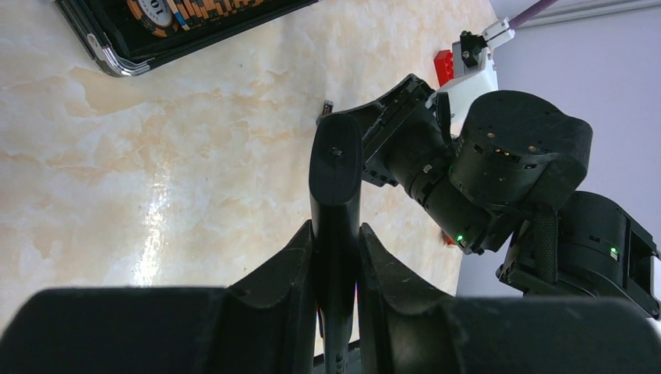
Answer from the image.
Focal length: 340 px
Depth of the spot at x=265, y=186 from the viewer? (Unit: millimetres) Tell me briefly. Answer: It's about 327 millimetres away.
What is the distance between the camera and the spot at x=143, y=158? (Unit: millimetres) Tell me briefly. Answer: 239 millimetres or so.
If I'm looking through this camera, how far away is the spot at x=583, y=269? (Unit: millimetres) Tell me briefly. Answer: Depth: 207 millimetres.
